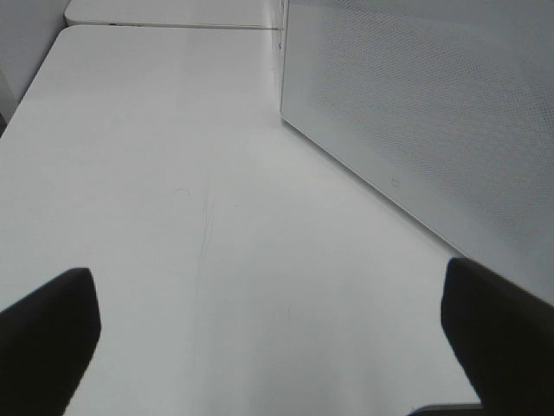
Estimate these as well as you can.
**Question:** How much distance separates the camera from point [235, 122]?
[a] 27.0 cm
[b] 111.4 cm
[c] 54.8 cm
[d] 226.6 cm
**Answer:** [c] 54.8 cm

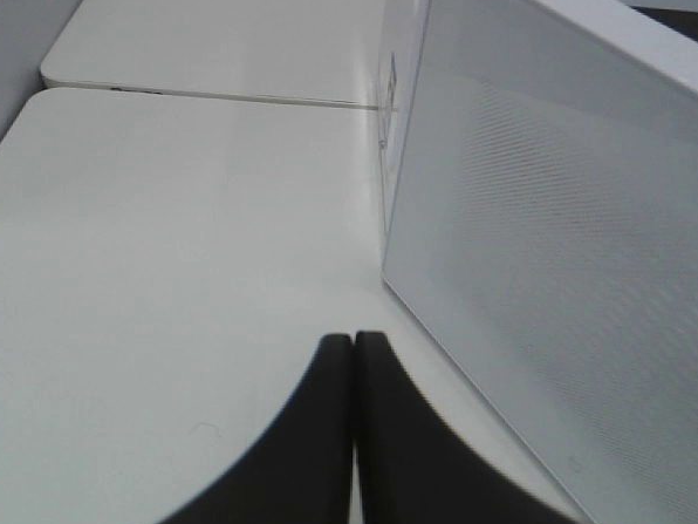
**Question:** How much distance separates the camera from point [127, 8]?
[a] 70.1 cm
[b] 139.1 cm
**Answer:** [a] 70.1 cm

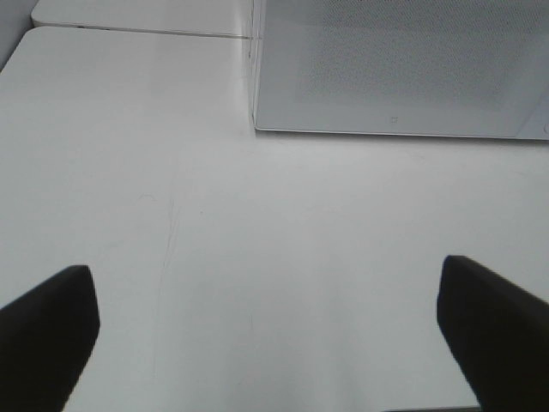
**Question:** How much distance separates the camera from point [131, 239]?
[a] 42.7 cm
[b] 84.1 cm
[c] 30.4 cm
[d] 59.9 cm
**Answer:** [a] 42.7 cm

